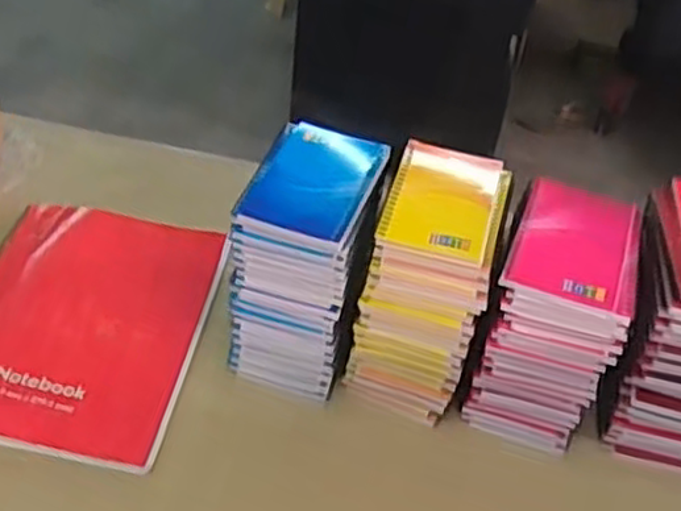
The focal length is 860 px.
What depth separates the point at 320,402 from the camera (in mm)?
799

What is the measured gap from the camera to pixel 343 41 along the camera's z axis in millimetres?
2552

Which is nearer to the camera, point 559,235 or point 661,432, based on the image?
point 559,235

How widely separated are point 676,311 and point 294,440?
346 mm

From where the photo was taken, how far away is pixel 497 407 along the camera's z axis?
77.0 centimetres

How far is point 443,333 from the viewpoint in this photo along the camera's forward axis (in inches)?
28.07

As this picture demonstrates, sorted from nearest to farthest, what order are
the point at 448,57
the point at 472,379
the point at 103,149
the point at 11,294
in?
the point at 472,379 → the point at 11,294 → the point at 103,149 → the point at 448,57

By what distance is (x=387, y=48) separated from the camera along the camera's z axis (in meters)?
2.544

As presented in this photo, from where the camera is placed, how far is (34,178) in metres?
1.011

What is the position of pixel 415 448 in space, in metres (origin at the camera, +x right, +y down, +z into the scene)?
(0.071, 0.183, 0.817)

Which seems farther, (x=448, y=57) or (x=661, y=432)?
(x=448, y=57)

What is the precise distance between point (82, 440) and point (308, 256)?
0.832 ft

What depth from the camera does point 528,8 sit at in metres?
2.506

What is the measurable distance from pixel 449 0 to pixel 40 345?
1946mm

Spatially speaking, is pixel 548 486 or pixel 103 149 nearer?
pixel 548 486

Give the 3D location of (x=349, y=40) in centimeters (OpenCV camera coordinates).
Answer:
(2.7, -63.9, 254.4)

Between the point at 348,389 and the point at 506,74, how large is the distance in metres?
1.970

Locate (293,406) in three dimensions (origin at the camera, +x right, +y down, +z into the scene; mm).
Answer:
(-44, 140, 795)

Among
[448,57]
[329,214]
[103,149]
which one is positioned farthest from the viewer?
[448,57]

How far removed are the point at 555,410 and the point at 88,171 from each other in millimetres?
631

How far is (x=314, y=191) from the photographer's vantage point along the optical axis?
27.22 inches

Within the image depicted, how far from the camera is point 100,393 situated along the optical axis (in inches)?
30.06

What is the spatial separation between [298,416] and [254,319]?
10.4 cm
